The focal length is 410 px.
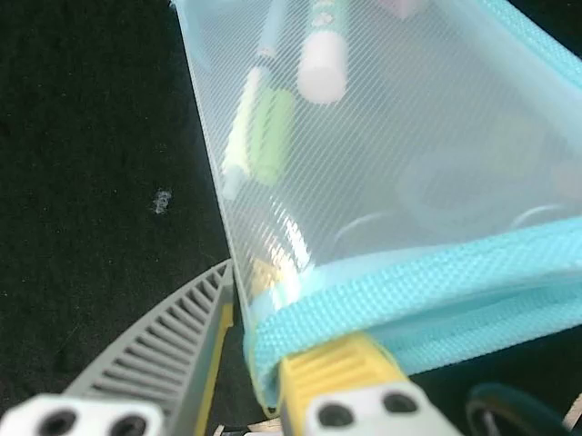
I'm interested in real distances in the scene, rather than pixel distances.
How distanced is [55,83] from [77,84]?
0.013 m

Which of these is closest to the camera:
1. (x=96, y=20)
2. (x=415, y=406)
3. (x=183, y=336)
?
(x=415, y=406)

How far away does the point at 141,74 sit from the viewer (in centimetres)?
23.6

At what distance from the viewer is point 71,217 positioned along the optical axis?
244 mm

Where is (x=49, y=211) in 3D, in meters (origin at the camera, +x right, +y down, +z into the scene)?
(-0.136, -0.001, 0.244)

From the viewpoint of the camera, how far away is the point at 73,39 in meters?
0.235

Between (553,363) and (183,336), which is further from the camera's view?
(553,363)

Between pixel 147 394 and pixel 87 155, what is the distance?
0.194 meters

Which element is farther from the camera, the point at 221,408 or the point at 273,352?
the point at 221,408

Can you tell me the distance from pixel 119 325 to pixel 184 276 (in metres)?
0.050

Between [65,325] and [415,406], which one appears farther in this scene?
[65,325]

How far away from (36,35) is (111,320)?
6.69 inches

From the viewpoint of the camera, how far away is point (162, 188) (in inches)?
9.51

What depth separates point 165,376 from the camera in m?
0.085

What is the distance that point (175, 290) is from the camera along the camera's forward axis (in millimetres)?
247

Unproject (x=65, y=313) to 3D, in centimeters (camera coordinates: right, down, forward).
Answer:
(-13.0, 6.1, 25.0)

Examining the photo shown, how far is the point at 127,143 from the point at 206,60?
2.86 inches

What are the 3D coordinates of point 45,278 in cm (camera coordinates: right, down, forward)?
(-14.0, 3.9, 24.8)

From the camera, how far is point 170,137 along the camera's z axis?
0.784ft

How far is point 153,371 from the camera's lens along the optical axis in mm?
86

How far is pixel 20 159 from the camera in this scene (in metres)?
0.242

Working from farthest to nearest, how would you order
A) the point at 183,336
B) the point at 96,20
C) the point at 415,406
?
the point at 96,20 → the point at 183,336 → the point at 415,406

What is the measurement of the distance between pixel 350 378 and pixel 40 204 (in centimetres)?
22.5
